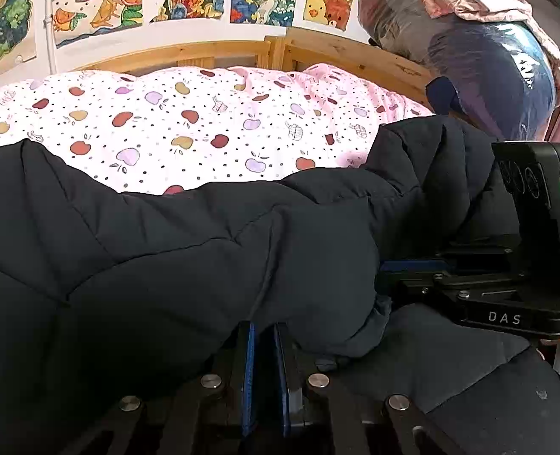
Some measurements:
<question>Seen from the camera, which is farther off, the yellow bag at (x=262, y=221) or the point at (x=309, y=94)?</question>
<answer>not visible</answer>
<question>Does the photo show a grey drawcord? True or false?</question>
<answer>false</answer>
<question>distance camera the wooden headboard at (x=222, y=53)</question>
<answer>68.7 cm</answer>
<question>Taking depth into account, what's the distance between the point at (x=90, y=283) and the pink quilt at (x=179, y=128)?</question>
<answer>16.9 cm</answer>
